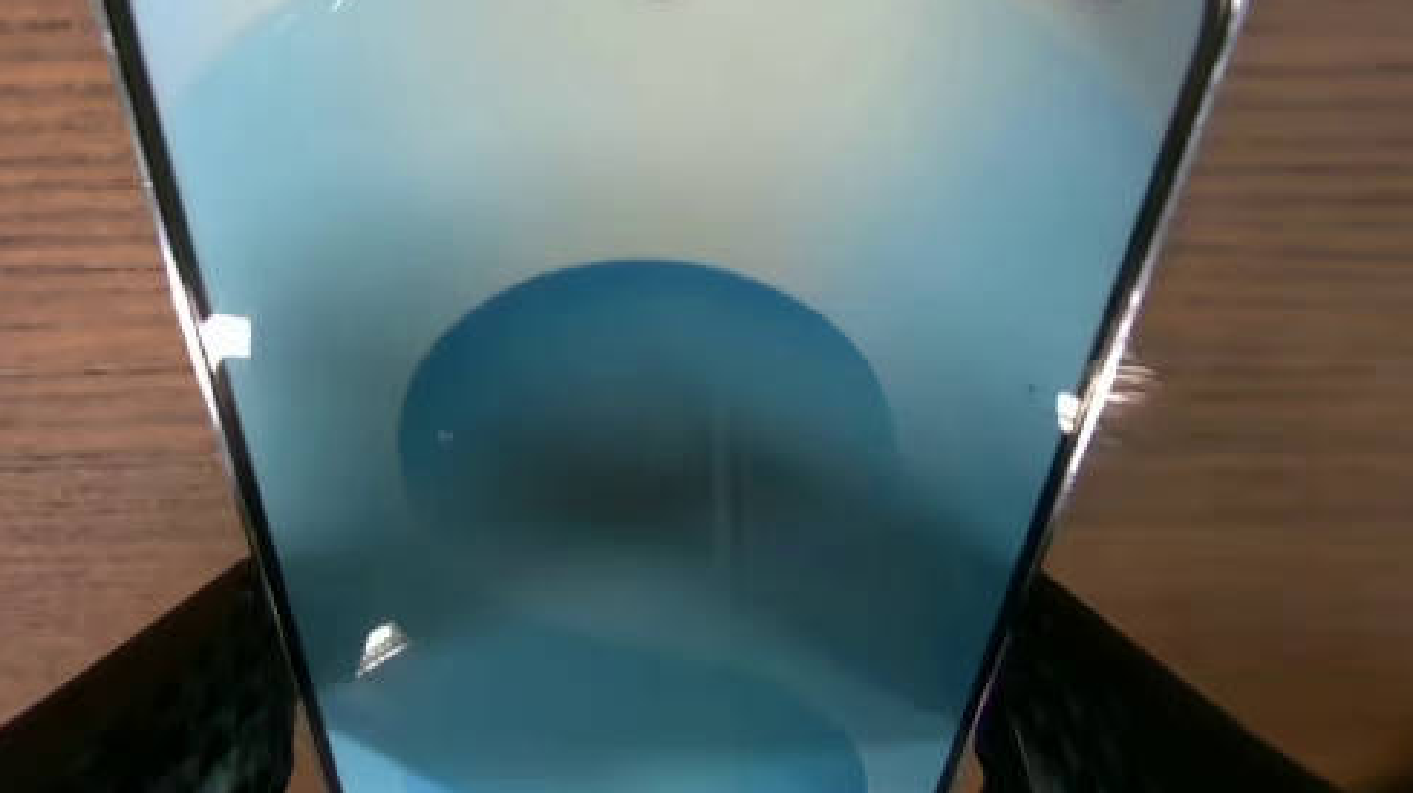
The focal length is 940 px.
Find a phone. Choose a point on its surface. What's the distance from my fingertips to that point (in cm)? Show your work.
Where the fingertips would meet: at (630, 613), depth ≈ 9.5 cm
Phone: at (667, 154), depth ≈ 6.7 cm
Forward = object depth - fingertip depth = 6.7 - 9.5 = -2.8 cm
Right of the fingertips ≈ 0.3 cm
Down from the fingertips ≈ -4.3 cm
Straight-line distance = √(forward² + right² + down²) = √((-2.8)² + 0.3² + (-4.3)²) = 5.1 cm
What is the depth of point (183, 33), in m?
0.064
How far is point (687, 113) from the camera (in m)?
0.066
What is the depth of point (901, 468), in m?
0.080
